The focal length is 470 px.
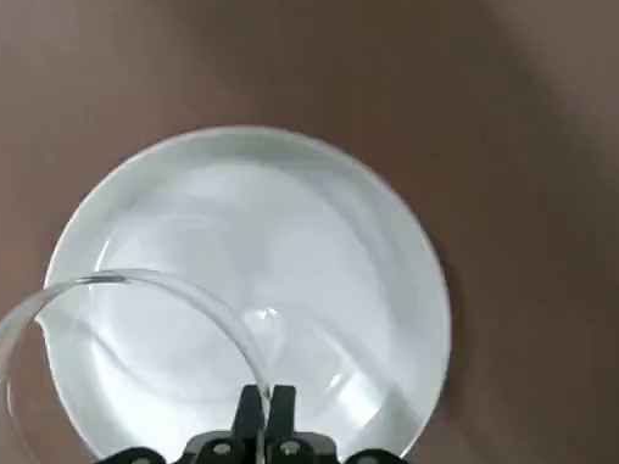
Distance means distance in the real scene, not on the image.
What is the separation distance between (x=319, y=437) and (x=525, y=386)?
0.501ft

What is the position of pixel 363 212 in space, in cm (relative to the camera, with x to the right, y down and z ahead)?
(2.4, -0.9, 21.5)

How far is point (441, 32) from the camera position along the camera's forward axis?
0.714ft

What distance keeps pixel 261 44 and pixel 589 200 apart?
0.17 metres

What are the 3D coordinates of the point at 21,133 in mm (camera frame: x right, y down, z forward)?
(-138, -47, 223)

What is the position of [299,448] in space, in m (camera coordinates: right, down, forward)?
(-0.002, 0.049, 0.105)

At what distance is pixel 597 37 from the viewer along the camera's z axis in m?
0.22

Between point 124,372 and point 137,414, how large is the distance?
2.5 centimetres

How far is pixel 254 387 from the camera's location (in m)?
0.14

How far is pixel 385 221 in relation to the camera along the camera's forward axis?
214 millimetres

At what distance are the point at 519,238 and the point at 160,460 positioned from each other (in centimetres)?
18.7

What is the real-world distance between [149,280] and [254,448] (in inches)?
4.55

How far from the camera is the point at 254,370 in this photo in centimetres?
20.8

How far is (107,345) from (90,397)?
0.116 feet

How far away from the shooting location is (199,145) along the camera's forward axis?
0.21 m

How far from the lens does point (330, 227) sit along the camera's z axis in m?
0.22

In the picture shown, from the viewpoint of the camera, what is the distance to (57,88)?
0.22 m

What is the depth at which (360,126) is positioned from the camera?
0.22 meters
